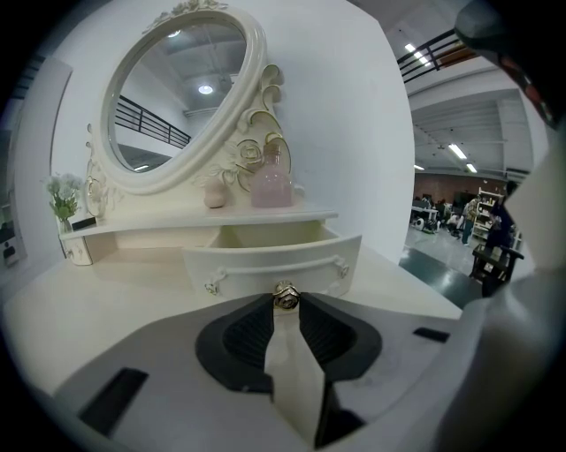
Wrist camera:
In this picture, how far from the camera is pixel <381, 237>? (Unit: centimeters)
45.1

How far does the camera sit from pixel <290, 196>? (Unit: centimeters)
21.5

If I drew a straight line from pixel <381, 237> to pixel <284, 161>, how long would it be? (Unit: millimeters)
463

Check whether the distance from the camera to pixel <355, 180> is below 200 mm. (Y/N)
N

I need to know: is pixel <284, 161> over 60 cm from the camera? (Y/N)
N

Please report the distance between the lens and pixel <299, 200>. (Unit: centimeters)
27.3

